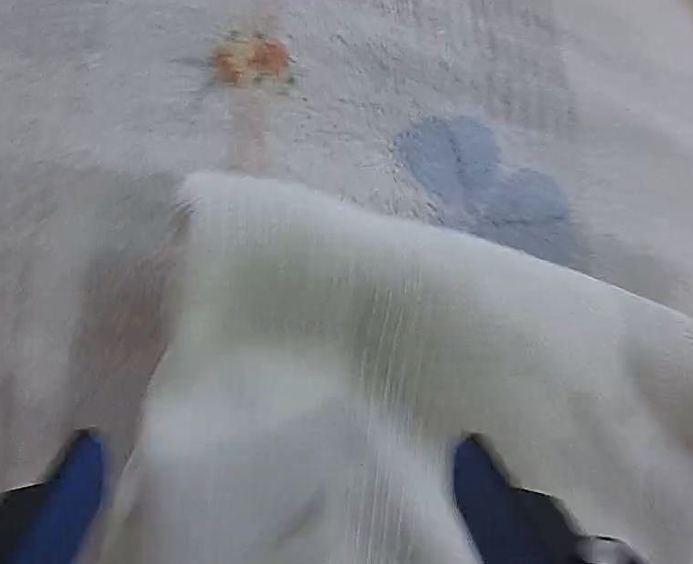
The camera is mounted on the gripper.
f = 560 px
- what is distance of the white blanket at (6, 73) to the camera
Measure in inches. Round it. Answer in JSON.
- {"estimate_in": 6}
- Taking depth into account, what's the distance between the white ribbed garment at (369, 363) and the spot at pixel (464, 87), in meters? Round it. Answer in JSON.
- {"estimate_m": 0.10}
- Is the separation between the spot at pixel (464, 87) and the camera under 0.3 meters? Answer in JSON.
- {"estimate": true}
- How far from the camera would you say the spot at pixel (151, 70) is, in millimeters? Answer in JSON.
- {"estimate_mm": 165}
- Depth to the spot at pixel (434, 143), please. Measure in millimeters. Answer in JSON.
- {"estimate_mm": 180}
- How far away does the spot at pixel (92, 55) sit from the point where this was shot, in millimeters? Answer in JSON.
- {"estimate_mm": 160}
